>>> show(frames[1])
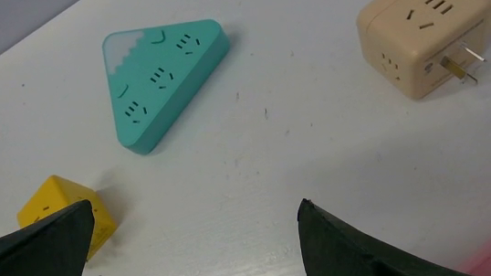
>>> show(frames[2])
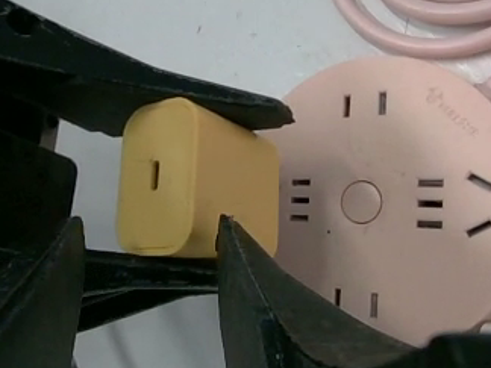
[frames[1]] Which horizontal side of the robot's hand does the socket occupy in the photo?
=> left
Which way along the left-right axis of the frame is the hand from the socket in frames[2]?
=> left
